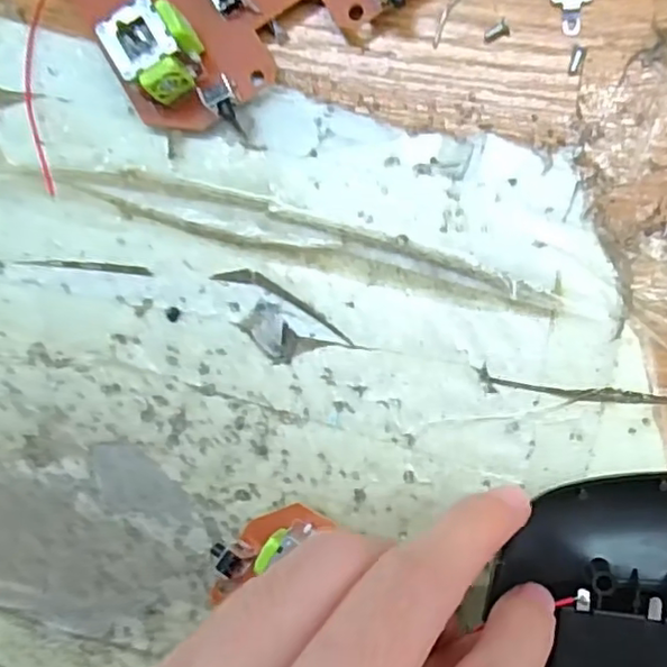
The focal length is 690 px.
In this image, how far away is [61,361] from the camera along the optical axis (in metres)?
0.20

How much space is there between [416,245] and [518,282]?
0.092ft

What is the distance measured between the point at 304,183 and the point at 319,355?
0.04 metres

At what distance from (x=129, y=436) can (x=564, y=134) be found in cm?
14.1

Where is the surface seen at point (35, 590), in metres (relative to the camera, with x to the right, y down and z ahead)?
(-0.082, 0.073, 0.207)

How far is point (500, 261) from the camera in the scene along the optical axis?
0.17m

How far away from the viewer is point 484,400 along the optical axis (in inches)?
6.85

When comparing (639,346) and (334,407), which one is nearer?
(639,346)

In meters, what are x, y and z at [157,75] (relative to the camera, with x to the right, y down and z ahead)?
(-0.040, -0.060, 0.182)

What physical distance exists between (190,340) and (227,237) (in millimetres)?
29

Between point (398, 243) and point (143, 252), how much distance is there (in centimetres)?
6.9

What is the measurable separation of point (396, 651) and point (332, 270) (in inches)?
4.03

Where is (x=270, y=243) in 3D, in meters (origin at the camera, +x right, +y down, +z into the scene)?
(-0.015, -0.023, 0.189)

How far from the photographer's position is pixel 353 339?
7.22 inches

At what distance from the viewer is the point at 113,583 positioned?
202 millimetres

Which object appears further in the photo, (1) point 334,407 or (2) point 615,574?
(1) point 334,407

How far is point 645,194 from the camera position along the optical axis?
166 millimetres

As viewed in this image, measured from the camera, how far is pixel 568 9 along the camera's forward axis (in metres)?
0.17

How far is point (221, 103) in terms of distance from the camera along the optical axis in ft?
0.60

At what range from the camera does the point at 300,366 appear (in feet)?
0.62
